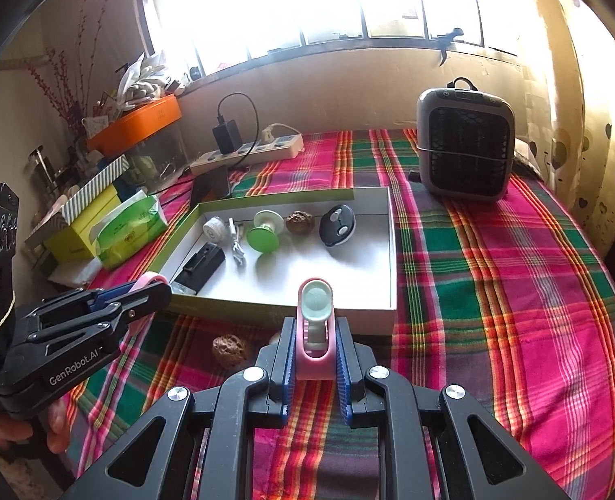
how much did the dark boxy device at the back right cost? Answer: Can't tell, nothing in the photo shows its price.
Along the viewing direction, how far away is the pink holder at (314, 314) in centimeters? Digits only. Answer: 11.1
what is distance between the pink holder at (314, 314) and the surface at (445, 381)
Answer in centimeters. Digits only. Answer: 10.6
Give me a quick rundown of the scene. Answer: A table with a bright plaid cloth stands by a window, with a shallow open box of small items in the middle. A black gripper reaches in from the bottom holding a pink and pale green object, and part of another gripper marked GenRobotAI shows on the left. Around the back are a dark boxy device, a white power strip and some clutter, including an orange-topped container.
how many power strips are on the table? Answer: There's one, near the back by the window.
